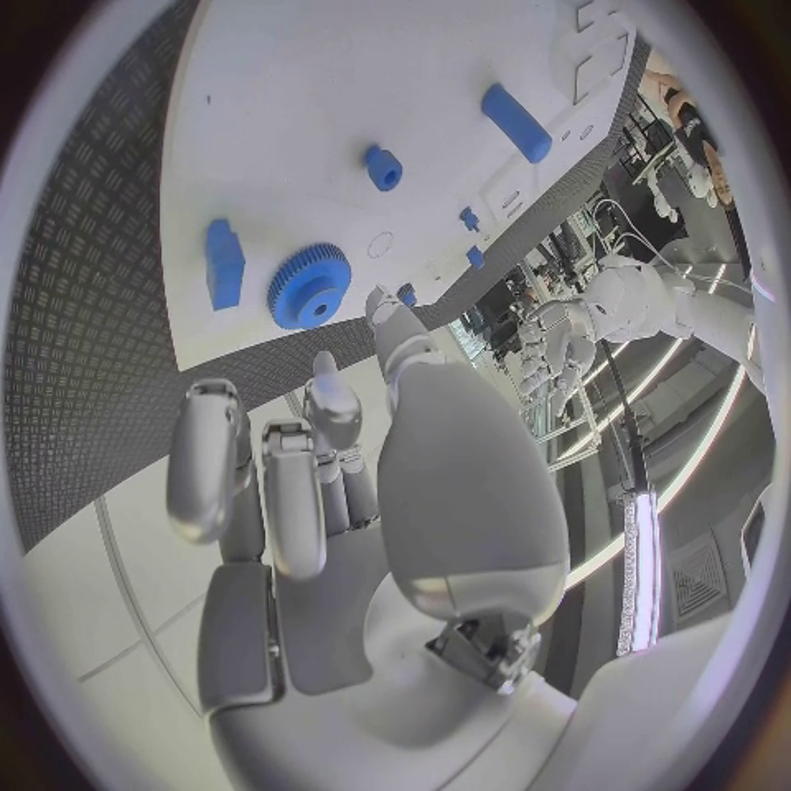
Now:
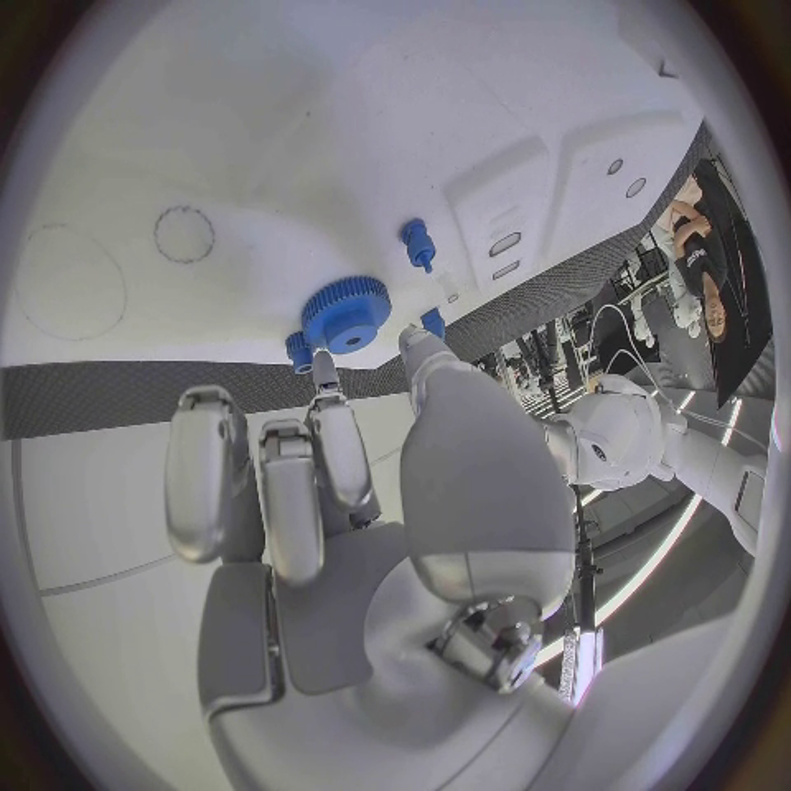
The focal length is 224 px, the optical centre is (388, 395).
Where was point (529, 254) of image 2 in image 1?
[527, 195]
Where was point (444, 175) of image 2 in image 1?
[478, 187]
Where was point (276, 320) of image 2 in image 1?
[397, 279]
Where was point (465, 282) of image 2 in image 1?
[491, 226]
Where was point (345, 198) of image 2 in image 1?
[440, 212]
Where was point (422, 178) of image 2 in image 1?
[469, 192]
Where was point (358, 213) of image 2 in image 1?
[444, 216]
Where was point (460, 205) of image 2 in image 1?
[486, 194]
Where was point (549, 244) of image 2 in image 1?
[538, 184]
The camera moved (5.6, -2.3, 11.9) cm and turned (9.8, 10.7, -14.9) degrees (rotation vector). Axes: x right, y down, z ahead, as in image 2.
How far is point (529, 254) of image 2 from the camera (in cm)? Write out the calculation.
In image 1: (527, 195)
Lens distortion: too large to triangulate
Depth ≈ 14.9 cm
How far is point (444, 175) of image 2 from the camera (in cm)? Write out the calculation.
In image 1: (478, 187)
Lens distortion: too large to triangulate
Depth ≈ 7.6 cm
